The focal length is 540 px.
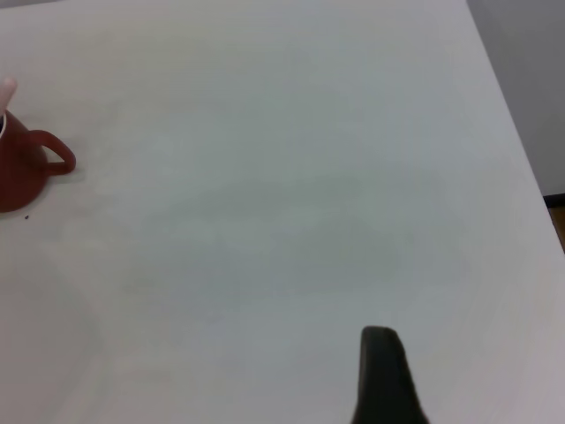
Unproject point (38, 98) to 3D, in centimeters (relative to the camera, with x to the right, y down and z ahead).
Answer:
(-28.3, -14.0, 64.2)

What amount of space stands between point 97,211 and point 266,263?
0.614ft

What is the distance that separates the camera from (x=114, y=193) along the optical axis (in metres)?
0.573

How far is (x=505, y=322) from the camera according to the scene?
1.605 ft

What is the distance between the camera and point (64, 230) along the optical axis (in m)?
0.553

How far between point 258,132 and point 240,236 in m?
0.132

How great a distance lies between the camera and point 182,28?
0.693m

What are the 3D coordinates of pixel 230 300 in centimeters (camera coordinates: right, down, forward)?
(-4.4, 8.0, 50.8)

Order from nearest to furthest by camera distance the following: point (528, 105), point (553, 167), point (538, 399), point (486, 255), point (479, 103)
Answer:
point (538, 399) < point (486, 255) < point (479, 103) < point (528, 105) < point (553, 167)

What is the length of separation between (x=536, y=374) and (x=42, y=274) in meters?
0.463

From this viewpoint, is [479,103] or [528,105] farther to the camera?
[528,105]

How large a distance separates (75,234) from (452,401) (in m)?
0.390

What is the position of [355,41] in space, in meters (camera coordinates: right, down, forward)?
(0.096, -0.218, 0.670)

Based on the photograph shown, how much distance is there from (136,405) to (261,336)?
12.1cm

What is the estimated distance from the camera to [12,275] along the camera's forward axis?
0.530 metres

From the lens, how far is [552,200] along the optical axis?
1.268 meters

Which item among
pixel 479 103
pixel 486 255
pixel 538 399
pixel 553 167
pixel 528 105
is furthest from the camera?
pixel 553 167

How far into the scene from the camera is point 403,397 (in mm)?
95

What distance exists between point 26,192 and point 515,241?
1.623 feet

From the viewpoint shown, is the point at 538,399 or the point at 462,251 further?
the point at 462,251

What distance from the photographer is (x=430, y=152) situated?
0.584 metres

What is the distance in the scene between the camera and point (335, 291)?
1.668ft

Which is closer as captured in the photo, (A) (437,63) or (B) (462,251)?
(B) (462,251)
